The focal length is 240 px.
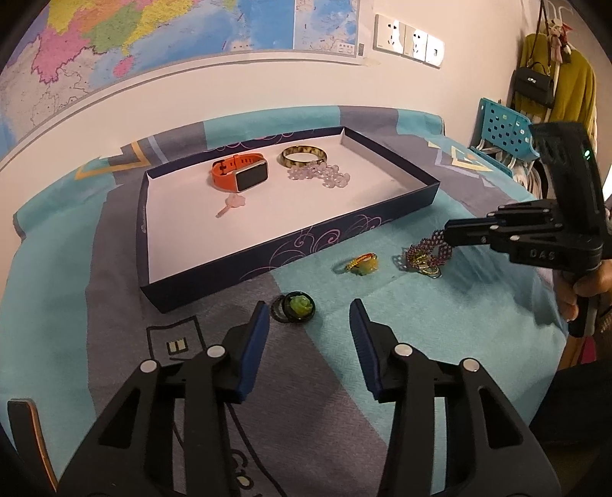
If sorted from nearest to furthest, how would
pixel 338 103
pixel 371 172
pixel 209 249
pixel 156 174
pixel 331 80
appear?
pixel 209 249 < pixel 156 174 < pixel 371 172 < pixel 331 80 < pixel 338 103

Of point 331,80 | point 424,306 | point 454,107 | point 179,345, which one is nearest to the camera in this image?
point 179,345

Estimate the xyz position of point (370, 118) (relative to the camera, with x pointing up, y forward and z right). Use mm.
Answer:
(274, 437, 133)

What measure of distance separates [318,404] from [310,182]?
220 millimetres

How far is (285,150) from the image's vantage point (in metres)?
0.300

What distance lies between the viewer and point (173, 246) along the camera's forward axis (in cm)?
18.1

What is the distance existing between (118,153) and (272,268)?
1.061 feet

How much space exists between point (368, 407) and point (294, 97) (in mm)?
442

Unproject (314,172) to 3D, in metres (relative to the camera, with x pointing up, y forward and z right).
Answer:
(0.089, 0.270, 0.007)

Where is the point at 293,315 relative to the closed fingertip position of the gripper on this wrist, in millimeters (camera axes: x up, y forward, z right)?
(-8, 12, -9)

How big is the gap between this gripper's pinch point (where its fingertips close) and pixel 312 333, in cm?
2.3

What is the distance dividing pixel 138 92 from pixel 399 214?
0.398 m

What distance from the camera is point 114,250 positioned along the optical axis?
0.172 m

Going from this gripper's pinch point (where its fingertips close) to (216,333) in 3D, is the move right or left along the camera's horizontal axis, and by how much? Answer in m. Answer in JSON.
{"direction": "left", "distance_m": 0.059}

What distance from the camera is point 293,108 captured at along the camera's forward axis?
0.367 m

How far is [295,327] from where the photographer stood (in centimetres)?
14.4

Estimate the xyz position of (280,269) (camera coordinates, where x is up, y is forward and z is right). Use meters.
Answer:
(-0.017, 0.176, -0.020)

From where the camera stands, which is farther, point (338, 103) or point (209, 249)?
point (338, 103)

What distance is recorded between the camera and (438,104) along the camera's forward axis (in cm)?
51.0

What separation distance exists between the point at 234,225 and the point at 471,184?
35.6 centimetres

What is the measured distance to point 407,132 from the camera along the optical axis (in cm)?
50.1

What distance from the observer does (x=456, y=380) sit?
0.197 ft

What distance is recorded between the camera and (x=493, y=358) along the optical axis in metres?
0.121

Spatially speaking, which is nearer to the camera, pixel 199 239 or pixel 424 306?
pixel 424 306

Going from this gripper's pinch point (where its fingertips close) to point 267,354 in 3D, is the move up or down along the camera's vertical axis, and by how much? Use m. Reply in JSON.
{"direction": "down", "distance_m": 0.030}

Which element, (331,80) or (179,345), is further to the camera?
(331,80)

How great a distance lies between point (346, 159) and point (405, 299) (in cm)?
22.2
